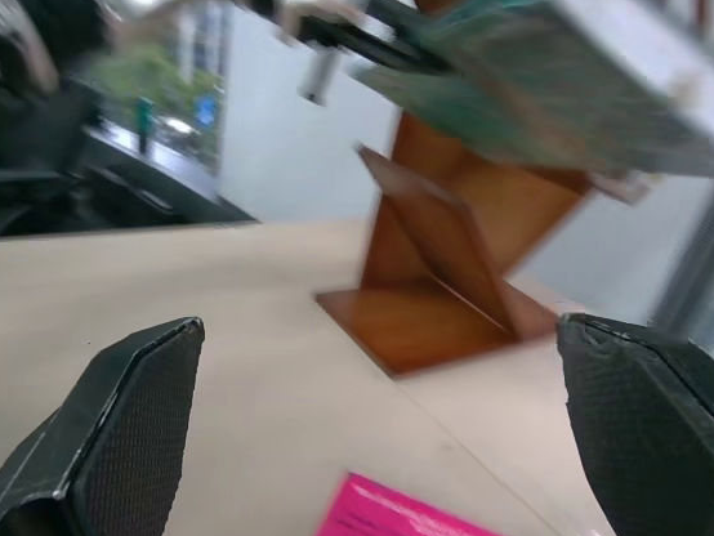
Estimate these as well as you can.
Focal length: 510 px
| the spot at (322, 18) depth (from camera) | 28.0 cm |
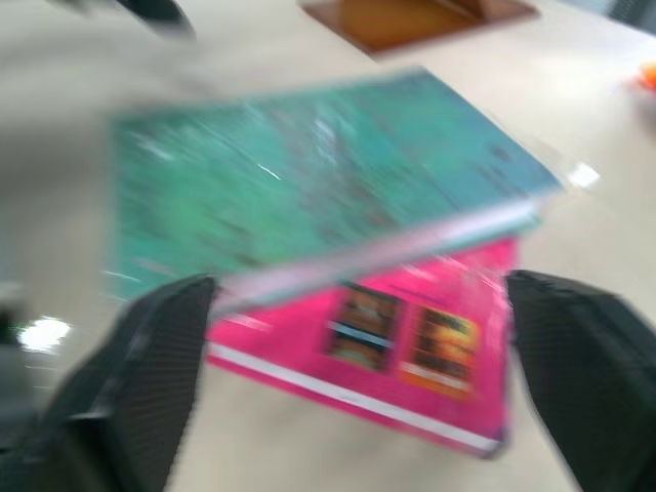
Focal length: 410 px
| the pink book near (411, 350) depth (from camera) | 19.8 cm |
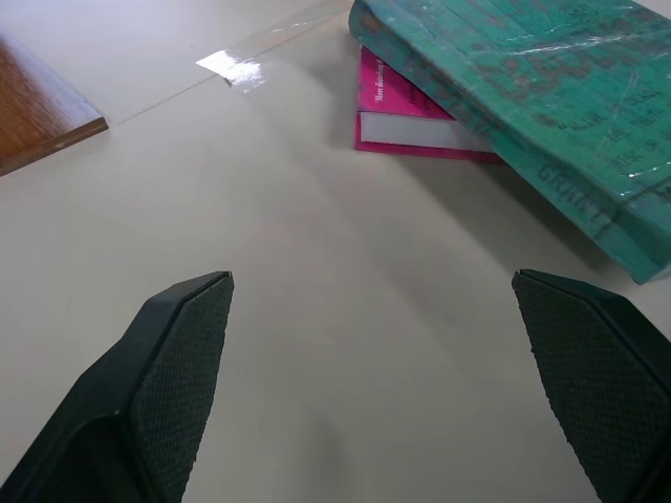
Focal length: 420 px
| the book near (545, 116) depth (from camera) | 19.0 cm |
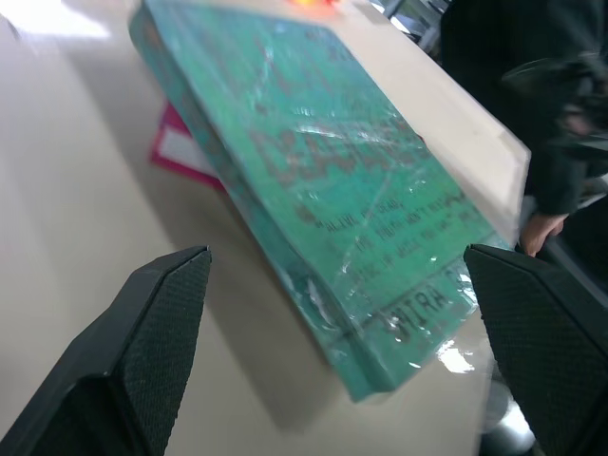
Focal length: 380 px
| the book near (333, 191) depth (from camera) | 17.4 cm |
